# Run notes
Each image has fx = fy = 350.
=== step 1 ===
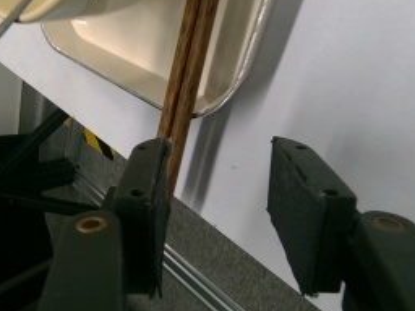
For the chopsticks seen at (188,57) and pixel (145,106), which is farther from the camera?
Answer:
pixel (145,106)
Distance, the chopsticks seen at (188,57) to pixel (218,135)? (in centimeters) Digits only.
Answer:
4.1
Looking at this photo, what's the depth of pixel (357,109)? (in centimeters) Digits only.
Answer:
12.8
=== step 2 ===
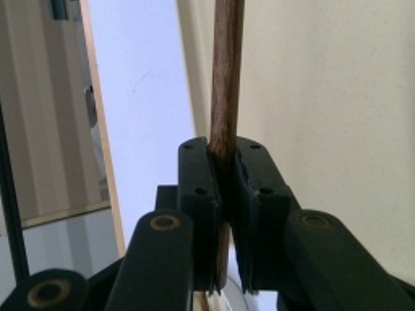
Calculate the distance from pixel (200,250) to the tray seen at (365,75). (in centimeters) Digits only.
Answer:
12.3
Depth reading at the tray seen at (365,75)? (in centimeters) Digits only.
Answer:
16.0
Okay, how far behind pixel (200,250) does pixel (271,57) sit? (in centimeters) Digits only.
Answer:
12.4
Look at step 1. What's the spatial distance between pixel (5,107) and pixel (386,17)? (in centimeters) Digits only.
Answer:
150.5
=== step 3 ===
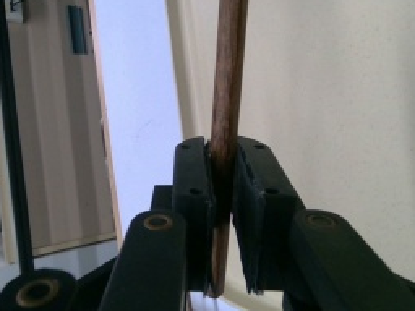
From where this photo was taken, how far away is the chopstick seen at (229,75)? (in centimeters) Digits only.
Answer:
7.7
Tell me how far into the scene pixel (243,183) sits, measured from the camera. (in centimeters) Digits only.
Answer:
8.5
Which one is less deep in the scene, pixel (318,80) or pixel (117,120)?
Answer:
pixel (318,80)
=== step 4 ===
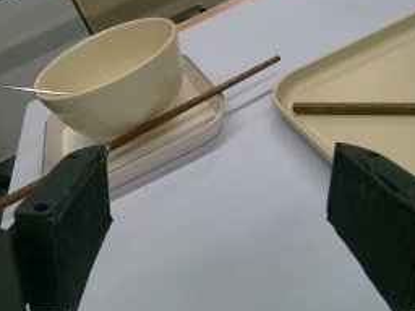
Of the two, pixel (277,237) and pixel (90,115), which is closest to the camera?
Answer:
pixel (277,237)
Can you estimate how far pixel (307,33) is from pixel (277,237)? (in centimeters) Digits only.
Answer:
22.7
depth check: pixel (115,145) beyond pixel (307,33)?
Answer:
no
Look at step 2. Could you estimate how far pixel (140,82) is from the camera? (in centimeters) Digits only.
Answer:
34.7
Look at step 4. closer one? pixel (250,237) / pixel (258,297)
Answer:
pixel (258,297)
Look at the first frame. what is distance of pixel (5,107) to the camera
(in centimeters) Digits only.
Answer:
134.2
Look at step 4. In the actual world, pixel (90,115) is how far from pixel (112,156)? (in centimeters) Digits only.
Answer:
4.9
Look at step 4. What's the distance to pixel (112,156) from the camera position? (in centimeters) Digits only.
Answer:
28.0
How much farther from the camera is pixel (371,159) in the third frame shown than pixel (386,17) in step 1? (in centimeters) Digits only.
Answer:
3.9
